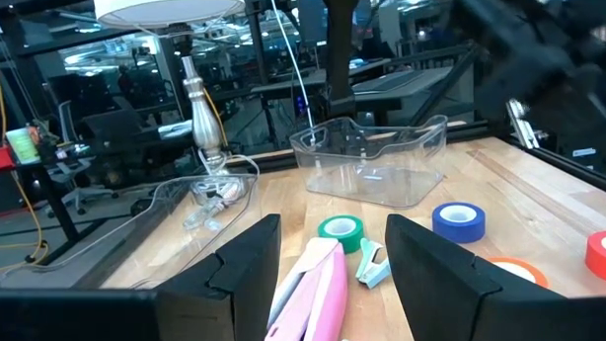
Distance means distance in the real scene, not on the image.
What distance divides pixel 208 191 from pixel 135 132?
177.8 cm

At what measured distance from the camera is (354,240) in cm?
40.3

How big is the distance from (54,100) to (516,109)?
427.4 cm

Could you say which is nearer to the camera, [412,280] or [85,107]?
[412,280]

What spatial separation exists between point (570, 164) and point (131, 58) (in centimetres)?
383.7

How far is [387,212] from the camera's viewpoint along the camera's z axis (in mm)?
495

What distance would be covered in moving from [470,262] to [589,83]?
0.282m

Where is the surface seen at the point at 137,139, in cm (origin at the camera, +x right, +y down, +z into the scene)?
(-109.5, -20.3, 210.5)

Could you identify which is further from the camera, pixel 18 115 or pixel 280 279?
pixel 18 115

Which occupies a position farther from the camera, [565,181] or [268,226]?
[565,181]

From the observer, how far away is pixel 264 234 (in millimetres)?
86

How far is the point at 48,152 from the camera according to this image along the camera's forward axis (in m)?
2.118

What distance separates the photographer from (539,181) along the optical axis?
0.493 m

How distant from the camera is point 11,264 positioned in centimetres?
248.1

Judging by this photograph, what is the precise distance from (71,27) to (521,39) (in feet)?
13.794

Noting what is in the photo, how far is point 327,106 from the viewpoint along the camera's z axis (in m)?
0.693

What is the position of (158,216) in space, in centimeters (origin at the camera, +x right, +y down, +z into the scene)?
(-28.0, 9.0, 61.5)

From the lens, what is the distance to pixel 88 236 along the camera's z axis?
2.693 m

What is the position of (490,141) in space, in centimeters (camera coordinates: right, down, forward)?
(40.9, -6.3, 69.5)

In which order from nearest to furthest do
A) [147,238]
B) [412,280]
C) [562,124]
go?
1. [412,280]
2. [562,124]
3. [147,238]

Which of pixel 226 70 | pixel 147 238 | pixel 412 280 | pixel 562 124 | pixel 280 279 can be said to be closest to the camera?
pixel 412 280

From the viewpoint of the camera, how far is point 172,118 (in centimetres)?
356.9

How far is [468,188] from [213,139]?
0.479 meters
